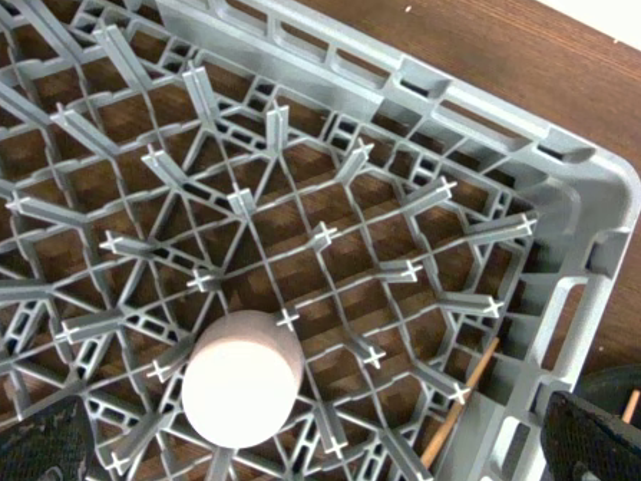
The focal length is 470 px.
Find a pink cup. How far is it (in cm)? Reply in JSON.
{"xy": [243, 376], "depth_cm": 23.8}
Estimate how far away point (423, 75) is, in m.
0.273
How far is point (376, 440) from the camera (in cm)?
33.2
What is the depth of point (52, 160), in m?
0.326
